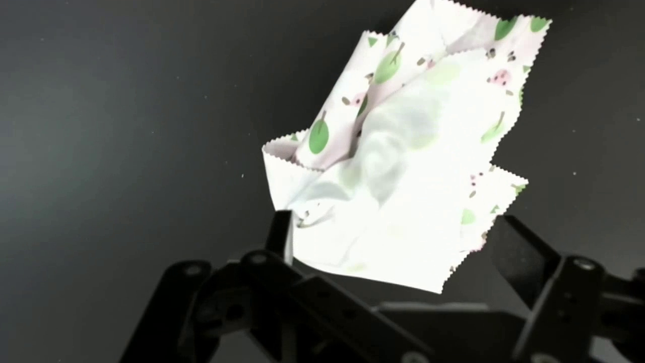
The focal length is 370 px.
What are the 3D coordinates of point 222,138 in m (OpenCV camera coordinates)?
(-0.062, -0.027, 0.225)

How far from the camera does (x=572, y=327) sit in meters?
0.08

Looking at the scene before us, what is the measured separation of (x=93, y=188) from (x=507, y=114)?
0.858 feet

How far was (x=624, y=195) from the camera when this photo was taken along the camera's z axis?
254mm

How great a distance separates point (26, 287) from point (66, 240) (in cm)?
5.9

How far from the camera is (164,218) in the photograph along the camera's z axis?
250mm

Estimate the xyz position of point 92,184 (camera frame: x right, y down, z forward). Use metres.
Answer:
(-0.149, 0.001, 0.237)

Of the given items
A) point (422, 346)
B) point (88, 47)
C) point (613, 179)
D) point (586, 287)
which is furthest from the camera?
point (613, 179)

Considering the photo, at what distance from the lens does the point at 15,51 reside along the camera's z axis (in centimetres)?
20.1

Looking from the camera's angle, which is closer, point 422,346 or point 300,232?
point 422,346

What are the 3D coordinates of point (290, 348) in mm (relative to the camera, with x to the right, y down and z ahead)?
(-9, 44, 99)

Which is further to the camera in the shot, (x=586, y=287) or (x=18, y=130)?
(x=18, y=130)

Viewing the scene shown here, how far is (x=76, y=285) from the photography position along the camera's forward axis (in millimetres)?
275

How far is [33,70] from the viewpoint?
20.5 centimetres

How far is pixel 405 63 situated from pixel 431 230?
0.384 feet

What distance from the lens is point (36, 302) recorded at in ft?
0.93

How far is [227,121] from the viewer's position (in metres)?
0.22

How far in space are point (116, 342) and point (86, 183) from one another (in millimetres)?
148

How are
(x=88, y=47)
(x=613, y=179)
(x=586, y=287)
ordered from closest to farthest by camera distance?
1. (x=586, y=287)
2. (x=88, y=47)
3. (x=613, y=179)

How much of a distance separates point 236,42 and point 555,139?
0.661 feet

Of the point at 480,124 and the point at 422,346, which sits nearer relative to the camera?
the point at 422,346

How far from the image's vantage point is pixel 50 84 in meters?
0.21

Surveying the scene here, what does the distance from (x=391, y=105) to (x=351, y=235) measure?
3.75 inches
